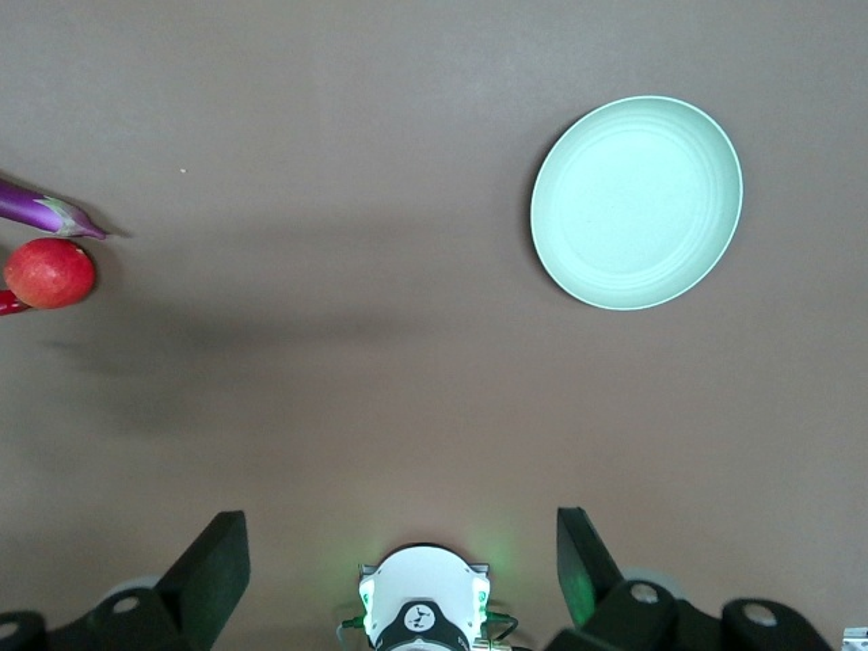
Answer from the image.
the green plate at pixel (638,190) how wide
22.3 centimetres
